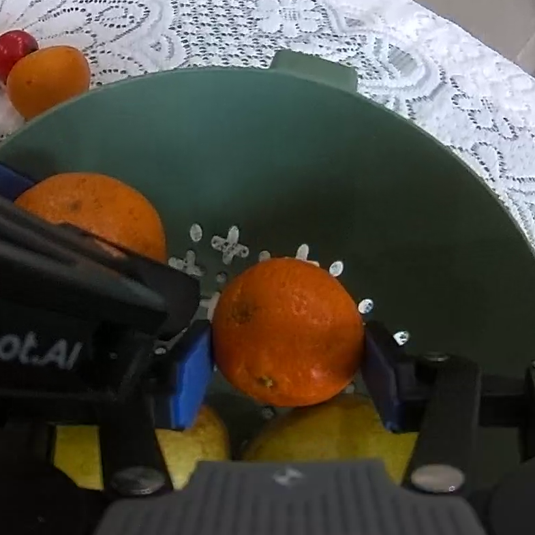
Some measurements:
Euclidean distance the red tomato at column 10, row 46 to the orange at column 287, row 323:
23.2 cm
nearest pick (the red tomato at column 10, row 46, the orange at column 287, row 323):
the orange
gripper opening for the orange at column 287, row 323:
3.9 cm
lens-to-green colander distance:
20.3 cm
